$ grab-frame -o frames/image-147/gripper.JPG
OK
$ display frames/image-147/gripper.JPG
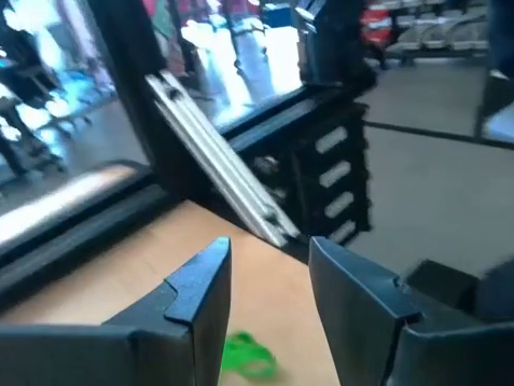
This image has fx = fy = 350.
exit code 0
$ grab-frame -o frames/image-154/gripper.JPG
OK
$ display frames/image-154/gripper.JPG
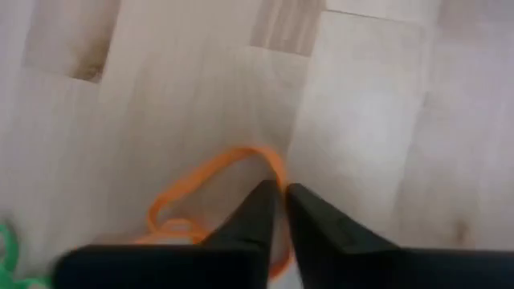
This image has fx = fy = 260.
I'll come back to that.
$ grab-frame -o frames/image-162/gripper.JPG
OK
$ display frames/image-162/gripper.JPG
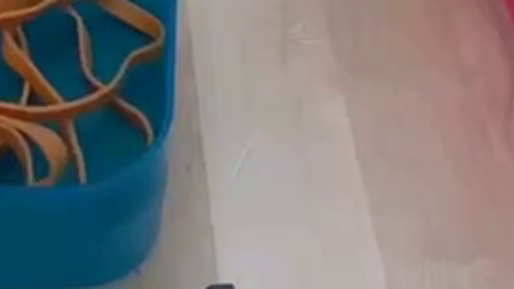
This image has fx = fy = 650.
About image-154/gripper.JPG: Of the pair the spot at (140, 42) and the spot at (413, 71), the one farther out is the spot at (140, 42).
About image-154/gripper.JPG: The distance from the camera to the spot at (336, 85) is 10.7 cm.
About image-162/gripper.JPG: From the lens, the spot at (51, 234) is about 13.6 cm away.
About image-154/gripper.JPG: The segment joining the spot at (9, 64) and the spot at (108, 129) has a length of 6.8 cm.
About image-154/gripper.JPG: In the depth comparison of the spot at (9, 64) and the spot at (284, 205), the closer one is the spot at (284, 205).
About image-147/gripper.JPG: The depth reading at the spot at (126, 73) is 24.0 cm.
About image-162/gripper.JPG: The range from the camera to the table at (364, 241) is 18.7 cm.
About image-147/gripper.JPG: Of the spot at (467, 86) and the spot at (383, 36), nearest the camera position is the spot at (467, 86).
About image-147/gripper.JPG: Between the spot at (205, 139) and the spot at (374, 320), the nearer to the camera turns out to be the spot at (374, 320).
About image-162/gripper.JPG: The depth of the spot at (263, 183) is 19.5 cm.
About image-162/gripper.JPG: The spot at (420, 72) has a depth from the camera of 22.3 cm.
